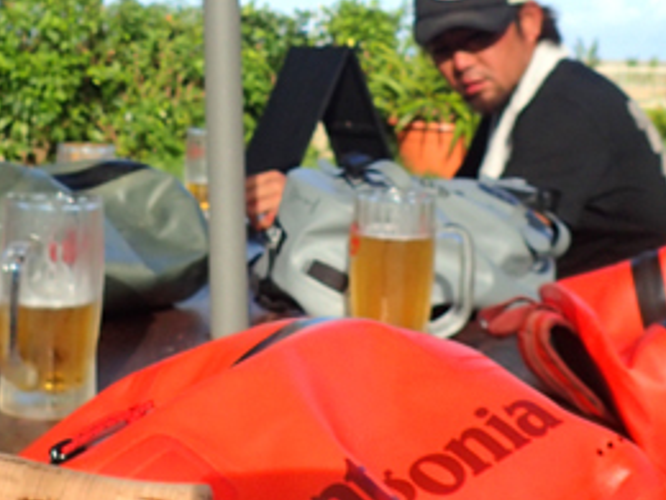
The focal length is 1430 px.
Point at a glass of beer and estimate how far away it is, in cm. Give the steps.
Location: (49, 303)
Endpoints: (42, 419), (55, 193)
Apparent size = √((55 − 42)² + (419 − 193)²) = 226 px
True size ≈ 16.4 cm
Depth = focal length × true size / apparent size = 1430 × 16.4 / 226 = 103.8 cm
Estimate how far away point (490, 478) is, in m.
0.705
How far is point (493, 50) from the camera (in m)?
1.954
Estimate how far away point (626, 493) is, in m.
0.701
